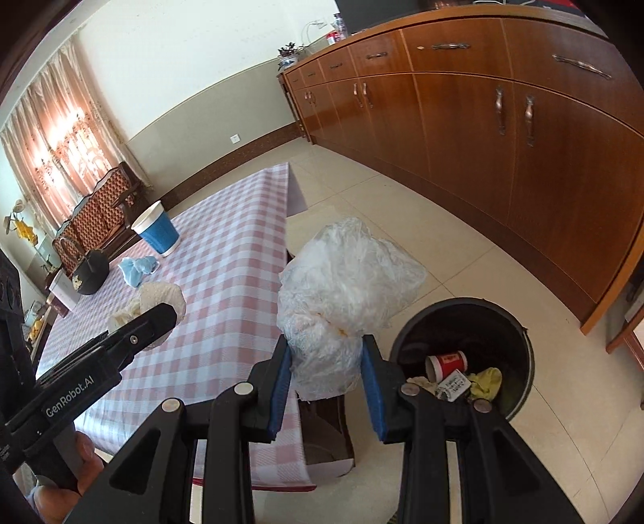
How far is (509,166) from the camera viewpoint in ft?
1.578

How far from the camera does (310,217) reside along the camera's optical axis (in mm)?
1180

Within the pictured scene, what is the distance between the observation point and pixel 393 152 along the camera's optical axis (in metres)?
1.017

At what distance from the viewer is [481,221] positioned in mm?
730

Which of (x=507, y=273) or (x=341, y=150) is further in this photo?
(x=341, y=150)

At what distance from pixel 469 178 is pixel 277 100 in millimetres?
2294

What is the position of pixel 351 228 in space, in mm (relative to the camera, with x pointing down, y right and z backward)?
(-23, 13, -115)

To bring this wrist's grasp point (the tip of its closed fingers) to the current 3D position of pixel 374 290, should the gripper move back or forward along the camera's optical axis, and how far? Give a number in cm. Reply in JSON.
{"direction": "back", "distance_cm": 2.3}

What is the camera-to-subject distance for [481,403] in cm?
6.4

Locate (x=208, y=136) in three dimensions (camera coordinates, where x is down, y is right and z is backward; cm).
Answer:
(-147.5, -121.8, -207.1)

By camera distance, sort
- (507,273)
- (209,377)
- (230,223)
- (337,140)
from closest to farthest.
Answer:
1. (209,377)
2. (230,223)
3. (507,273)
4. (337,140)

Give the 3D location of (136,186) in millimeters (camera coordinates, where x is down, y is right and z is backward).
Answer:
(-939, -1946, -1881)

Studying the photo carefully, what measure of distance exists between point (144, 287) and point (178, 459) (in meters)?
0.128

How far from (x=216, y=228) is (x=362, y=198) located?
3.015 ft

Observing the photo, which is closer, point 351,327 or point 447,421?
point 447,421

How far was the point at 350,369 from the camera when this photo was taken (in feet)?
0.343

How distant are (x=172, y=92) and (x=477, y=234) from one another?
280.4 centimetres

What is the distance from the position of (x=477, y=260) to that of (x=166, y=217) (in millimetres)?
858

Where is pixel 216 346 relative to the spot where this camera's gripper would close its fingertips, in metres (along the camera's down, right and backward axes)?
(0.024, -0.098, -0.071)

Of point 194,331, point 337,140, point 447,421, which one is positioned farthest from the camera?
point 337,140

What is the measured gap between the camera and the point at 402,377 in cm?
8.6

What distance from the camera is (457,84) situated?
0.459 m

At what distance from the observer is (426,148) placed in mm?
786

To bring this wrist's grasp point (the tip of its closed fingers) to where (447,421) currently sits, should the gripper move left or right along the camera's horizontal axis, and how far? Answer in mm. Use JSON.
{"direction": "right", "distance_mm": 39}

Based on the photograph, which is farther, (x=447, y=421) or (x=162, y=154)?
(x=162, y=154)

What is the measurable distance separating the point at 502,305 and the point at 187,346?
0.747m

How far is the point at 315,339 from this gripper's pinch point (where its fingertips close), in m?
0.031
